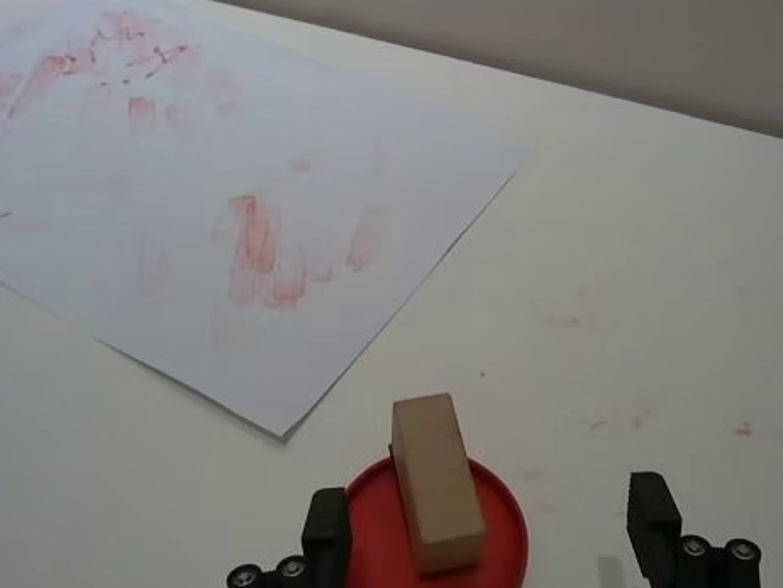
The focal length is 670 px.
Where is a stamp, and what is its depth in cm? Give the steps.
Position in the image: (438, 482)
Opposite edges: (415, 398), (457, 569)
Size in the image = sqrt((457 - 415)^2 + (569 - 398)^2) = 176 px
Real size ≈ 5.4 cm
Depth = focal length * real size / size in the image = 670 * 5.4 / 176 = 20.6 cm
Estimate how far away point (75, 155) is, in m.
0.305
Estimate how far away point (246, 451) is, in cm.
23.6
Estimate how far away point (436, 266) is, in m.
0.294
